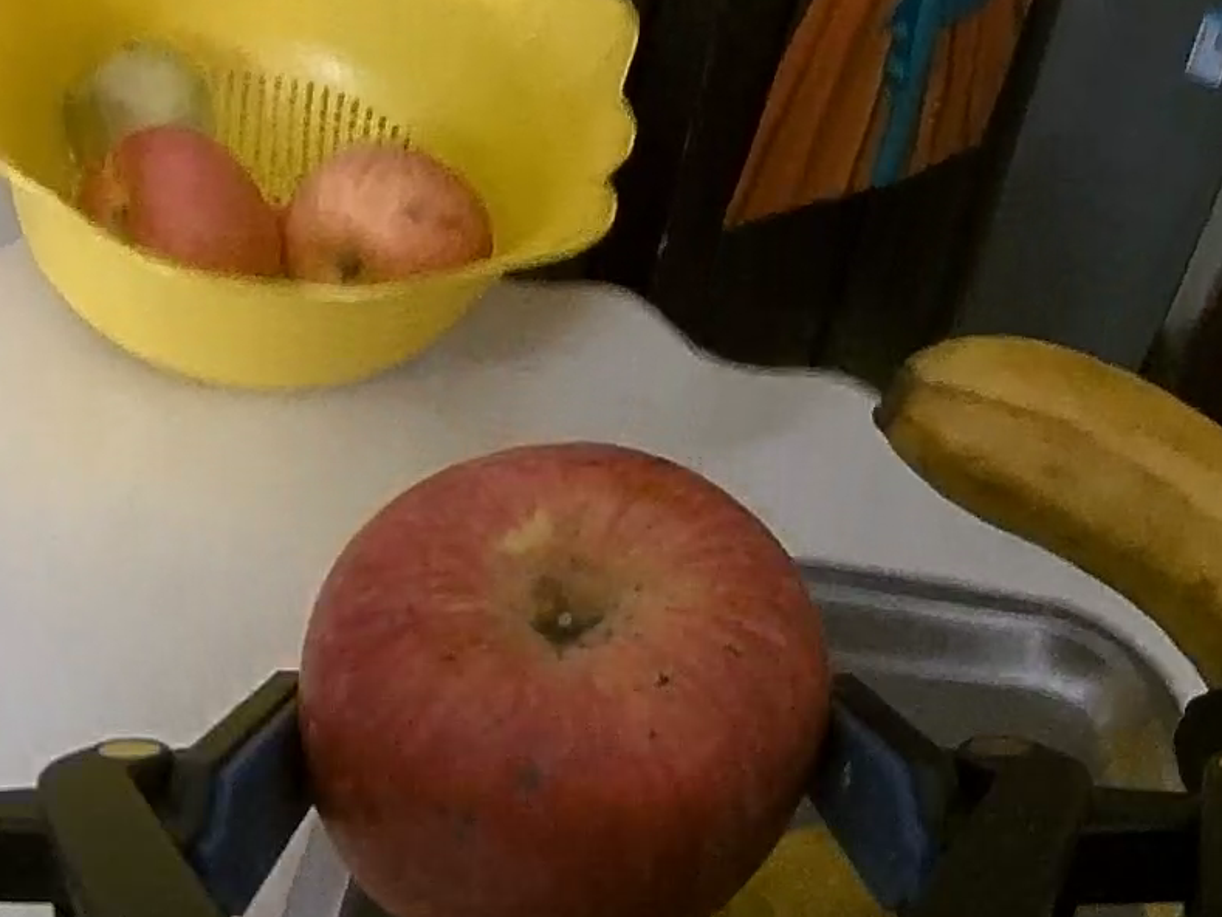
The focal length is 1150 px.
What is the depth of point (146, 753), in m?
0.100
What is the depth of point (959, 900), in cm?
7.3
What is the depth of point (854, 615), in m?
0.290
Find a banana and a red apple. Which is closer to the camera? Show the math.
Banana: pixel (1064, 449), depth ≈ 16.4 cm
Red apple: pixel (566, 659), depth ≈ 11.6 cm
Depths: 11.6 < 16.4
Closer: red apple
